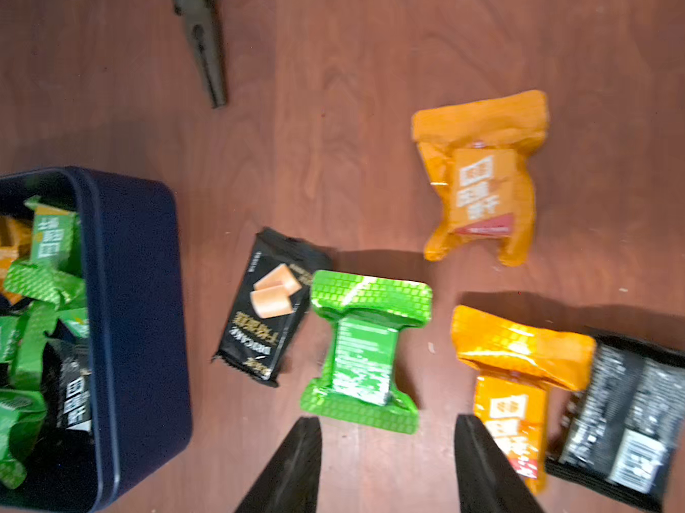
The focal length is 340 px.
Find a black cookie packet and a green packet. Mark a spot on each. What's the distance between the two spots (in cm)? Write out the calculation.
Black cookie packet: pixel (269, 311), depth ≈ 20.7 cm
Green packet: pixel (371, 306), depth ≈ 19.1 cm
Offset in the image plane ≈ 6.3 cm
Depth offset = 20.7 - 19.1 = 1.6 cm
Distance = √(offset in the image plane² + depth offset²) = √(6.3² + 1.6²) = 6.5 cm
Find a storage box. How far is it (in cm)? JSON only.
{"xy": [159, 417], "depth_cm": 21.3}
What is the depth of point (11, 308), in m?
0.253
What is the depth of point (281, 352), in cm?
20.6
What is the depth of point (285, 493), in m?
0.067
